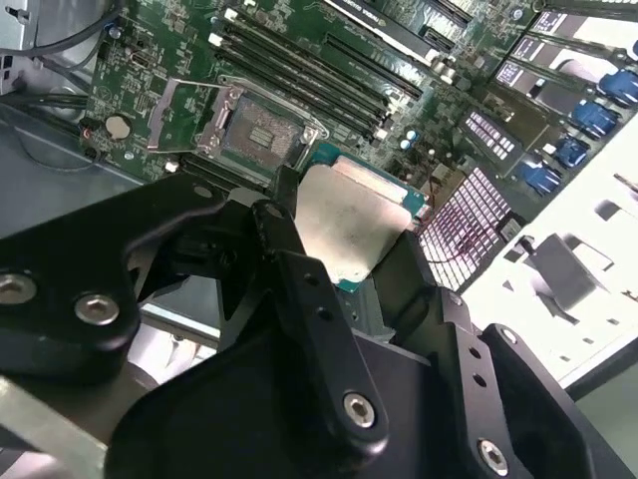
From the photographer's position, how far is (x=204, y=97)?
1.086 feet

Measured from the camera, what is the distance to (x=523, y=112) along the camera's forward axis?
257 mm

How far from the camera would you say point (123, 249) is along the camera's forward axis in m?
0.07

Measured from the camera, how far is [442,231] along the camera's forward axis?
32.9cm

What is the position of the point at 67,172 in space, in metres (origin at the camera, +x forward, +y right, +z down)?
(0.326, -0.209, -0.054)

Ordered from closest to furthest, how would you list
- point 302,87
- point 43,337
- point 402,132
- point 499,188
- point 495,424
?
point 43,337 < point 495,424 < point 499,188 < point 302,87 < point 402,132

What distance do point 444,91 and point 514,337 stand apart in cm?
26.6

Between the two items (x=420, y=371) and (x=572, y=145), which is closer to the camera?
(x=420, y=371)

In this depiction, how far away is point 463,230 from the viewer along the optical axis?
0.30 m

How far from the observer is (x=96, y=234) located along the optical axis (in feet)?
0.24

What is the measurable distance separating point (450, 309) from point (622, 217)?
0.39 metres

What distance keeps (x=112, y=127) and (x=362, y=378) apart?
349mm

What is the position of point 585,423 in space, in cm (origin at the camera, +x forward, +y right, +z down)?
(8.9, 6.1, 4.2)

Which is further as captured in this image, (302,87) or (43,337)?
(302,87)

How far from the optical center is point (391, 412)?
0.240ft

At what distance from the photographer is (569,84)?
0.23 metres

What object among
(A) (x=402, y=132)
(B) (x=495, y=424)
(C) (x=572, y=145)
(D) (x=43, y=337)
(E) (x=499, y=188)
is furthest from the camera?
(A) (x=402, y=132)

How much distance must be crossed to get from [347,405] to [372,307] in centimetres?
28.4

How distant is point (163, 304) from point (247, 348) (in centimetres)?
21.4

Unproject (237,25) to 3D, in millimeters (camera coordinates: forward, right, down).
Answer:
(296, -60, -160)

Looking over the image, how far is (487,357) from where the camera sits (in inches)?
3.72

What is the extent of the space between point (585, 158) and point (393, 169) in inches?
6.86

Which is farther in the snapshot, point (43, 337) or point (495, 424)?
point (495, 424)
